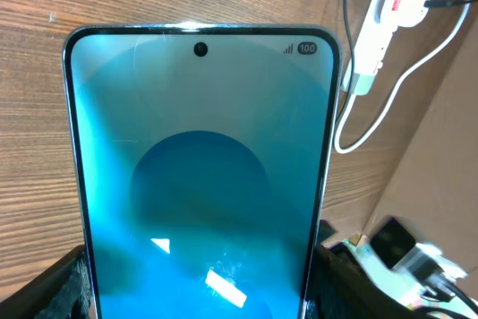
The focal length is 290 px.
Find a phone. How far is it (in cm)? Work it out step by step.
Pixel: (201, 100)
Endpoints: (76, 171), (326, 171)
Size in pixels = 326 - 76 = 250 px
Real size: about 7.2 cm
Depth = focal length * real size / size in pixels = 290 * 7.2 / 250 = 8.4 cm
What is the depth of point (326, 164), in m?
0.082
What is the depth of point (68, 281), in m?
0.078
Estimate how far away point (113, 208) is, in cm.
8.7
